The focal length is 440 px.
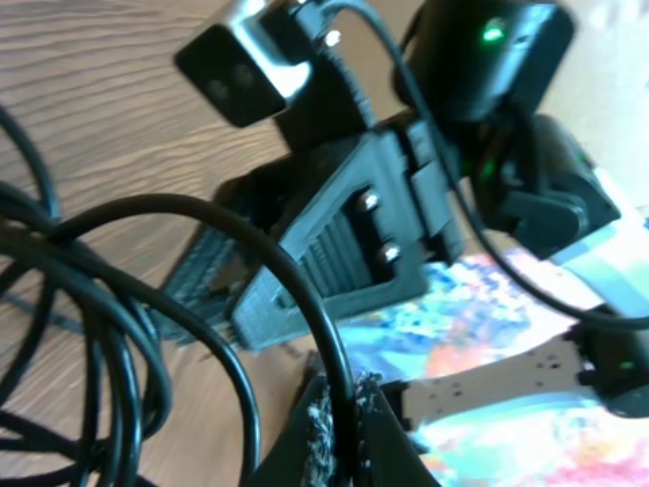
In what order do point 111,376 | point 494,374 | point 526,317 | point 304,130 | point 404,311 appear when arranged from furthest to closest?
point 404,311, point 526,317, point 494,374, point 304,130, point 111,376

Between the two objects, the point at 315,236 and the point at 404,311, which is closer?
the point at 315,236

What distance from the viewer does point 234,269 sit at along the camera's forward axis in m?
0.170

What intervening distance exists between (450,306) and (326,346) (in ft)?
3.516

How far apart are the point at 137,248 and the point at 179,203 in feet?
0.915

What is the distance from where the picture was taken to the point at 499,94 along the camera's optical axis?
0.212 m

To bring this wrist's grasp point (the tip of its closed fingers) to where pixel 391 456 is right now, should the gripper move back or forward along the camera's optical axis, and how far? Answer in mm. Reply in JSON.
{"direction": "back", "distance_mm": 34}

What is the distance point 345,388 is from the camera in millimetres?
83

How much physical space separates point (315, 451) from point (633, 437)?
4.742 ft

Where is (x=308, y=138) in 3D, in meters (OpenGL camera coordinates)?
(-0.006, 0.045, -0.189)

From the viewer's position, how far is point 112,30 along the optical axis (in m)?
0.375

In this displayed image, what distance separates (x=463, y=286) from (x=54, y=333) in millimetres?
951

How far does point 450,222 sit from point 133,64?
34.0 cm

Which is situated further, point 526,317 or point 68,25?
point 526,317

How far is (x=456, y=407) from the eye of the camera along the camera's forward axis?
17.68 inches

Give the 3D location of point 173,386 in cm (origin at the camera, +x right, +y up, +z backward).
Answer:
(-12.4, -11.8, -37.1)

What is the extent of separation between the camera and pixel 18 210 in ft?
0.417

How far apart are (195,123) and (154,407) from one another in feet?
1.325

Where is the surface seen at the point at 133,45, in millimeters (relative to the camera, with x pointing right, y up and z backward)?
(-169, 175, -398)

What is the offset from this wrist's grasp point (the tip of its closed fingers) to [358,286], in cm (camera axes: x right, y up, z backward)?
(0.8, 1.8, -6.5)

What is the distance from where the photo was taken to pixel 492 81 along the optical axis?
0.678 ft

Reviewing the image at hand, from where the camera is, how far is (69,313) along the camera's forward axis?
0.286 meters

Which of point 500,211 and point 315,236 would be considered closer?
point 315,236

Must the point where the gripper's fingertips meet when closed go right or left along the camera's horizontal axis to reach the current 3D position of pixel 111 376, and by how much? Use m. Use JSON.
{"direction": "left", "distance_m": 0.058}

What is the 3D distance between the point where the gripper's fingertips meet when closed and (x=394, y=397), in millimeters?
443

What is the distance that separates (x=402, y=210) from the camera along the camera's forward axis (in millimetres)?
162

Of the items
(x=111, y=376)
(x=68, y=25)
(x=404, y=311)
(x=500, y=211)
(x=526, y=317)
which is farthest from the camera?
(x=404, y=311)
